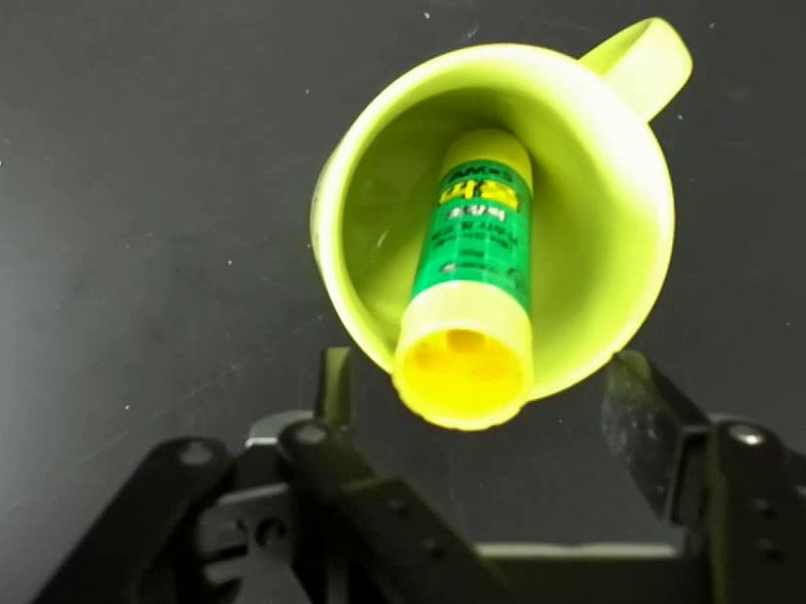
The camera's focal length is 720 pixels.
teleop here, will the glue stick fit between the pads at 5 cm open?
Yes
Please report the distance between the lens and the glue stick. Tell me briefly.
16.3 cm, roughly.
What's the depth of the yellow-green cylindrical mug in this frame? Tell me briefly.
Looks like 17.9 cm.
